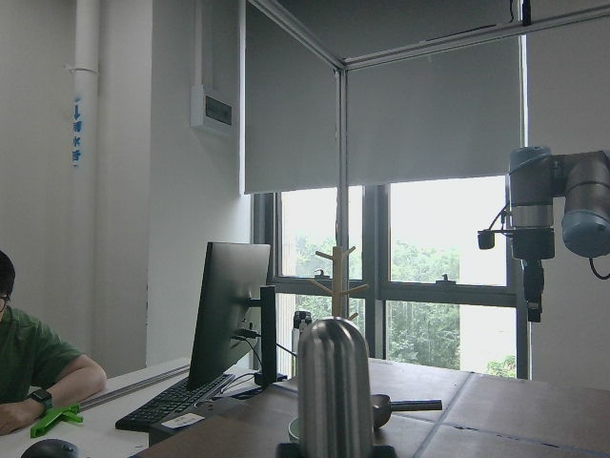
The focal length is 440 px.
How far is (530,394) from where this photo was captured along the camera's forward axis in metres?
1.038

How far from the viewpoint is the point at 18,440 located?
0.952 m

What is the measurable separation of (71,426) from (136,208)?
1307 millimetres

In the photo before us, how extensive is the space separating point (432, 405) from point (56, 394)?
0.915 m

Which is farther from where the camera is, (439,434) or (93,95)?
(93,95)

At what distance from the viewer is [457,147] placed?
2207mm

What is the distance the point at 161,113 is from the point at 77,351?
1.348 m

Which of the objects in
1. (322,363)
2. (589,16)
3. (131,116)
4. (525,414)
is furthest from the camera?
(131,116)

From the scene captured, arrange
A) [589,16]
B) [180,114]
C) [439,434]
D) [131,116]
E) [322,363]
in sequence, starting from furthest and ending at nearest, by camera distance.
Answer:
[180,114] → [131,116] → [589,16] → [439,434] → [322,363]

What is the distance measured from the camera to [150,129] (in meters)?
2.164

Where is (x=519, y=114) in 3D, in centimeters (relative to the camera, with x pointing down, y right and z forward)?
(-54.5, 100.1, 206.9)

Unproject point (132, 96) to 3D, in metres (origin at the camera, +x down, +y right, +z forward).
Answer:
(-0.674, -0.864, 2.219)

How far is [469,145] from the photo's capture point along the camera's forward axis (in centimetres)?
218.2

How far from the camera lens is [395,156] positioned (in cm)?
236.8

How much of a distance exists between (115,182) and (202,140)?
53.2cm

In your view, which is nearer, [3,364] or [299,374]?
[299,374]

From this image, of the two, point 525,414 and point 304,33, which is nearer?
point 525,414

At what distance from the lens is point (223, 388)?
1248 millimetres

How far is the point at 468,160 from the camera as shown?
2184 millimetres

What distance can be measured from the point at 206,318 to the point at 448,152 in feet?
5.453

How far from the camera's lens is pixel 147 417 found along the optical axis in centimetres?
104.1

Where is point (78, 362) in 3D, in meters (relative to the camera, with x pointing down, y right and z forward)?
(0.372, -0.648, 1.264)

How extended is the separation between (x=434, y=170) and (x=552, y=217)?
4.771 ft
